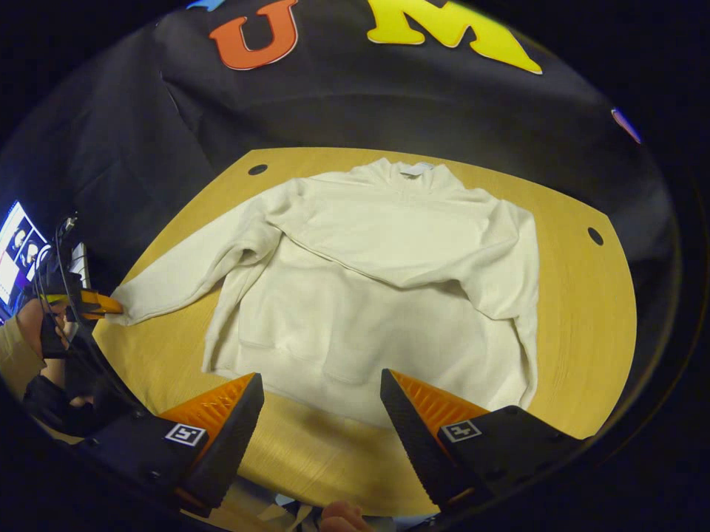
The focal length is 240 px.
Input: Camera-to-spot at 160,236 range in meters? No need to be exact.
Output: About 0.43 m.
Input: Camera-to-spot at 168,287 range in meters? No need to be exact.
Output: About 0.32 m.
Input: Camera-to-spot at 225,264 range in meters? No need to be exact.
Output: About 0.30 m.
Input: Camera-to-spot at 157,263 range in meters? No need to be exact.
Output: About 0.36 m.
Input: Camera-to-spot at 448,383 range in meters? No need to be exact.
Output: About 0.21 m.
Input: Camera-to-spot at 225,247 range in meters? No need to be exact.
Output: About 0.29 m.
